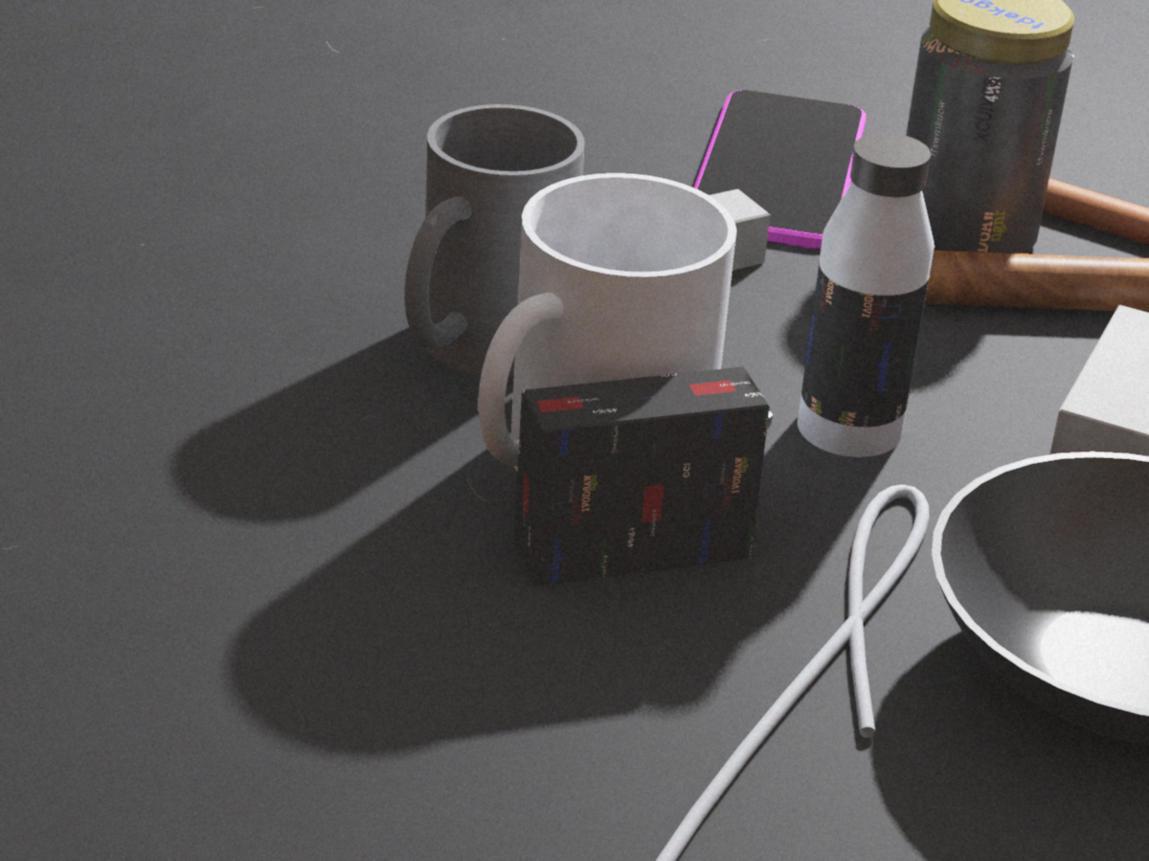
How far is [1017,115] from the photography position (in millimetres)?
1022

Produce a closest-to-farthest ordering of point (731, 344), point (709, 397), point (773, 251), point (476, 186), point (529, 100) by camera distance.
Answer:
point (709, 397)
point (476, 186)
point (731, 344)
point (773, 251)
point (529, 100)

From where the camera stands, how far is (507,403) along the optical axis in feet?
3.108

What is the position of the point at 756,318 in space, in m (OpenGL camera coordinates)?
(0.083, 0.051, -1.019)

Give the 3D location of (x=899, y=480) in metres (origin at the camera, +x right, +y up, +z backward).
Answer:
(0.133, -0.021, -0.916)

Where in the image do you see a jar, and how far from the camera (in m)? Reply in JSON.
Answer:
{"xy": [990, 118], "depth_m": 1.023}

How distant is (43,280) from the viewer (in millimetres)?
1009

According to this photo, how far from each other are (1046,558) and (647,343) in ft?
0.569

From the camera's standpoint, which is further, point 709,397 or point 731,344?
point 731,344

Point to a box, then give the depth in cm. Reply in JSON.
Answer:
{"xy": [639, 474], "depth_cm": 82.6}

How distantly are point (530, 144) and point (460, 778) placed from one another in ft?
1.066

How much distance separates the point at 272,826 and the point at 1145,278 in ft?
1.667

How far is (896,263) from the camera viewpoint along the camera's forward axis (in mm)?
879

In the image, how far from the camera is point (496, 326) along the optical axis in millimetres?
950

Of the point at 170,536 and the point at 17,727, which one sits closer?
the point at 17,727

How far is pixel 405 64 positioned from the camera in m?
1.225

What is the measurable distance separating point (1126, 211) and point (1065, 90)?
8.9 centimetres

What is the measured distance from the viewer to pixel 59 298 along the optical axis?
997 mm

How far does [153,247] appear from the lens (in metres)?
1.040
